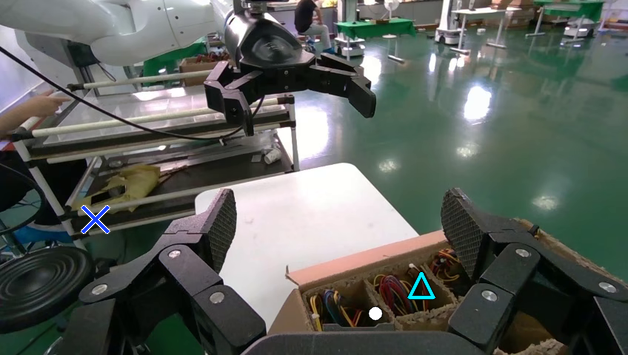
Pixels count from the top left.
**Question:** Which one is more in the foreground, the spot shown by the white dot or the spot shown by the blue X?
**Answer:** spot shown by the white dot

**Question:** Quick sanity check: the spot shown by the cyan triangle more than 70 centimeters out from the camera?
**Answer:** nope

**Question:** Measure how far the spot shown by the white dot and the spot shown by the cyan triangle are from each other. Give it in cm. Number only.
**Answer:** 9

